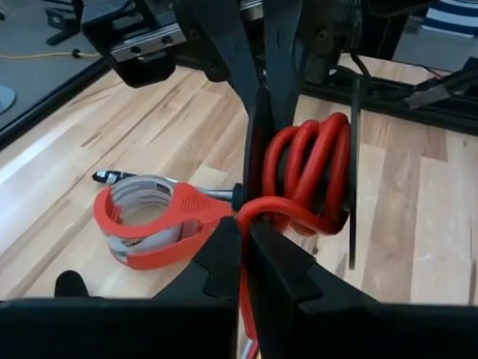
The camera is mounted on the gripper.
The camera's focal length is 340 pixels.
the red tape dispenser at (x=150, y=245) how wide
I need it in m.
That'd be about 0.113 m.
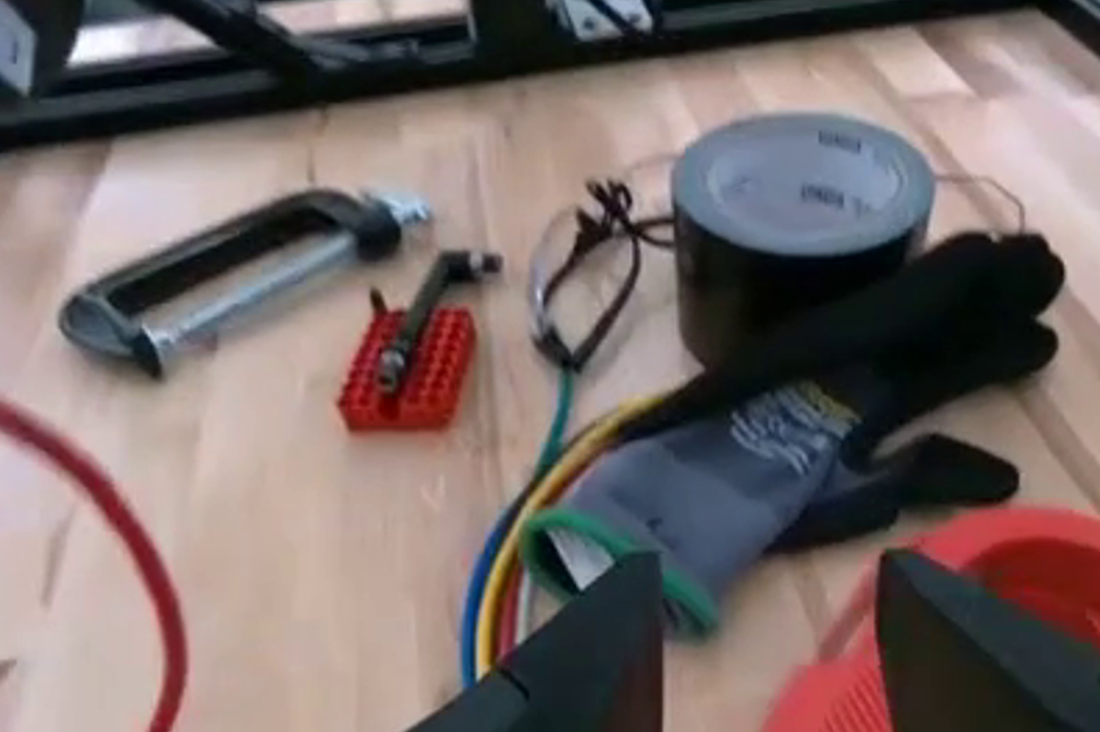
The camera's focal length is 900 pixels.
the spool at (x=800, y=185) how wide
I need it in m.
That'd be about 0.110 m.
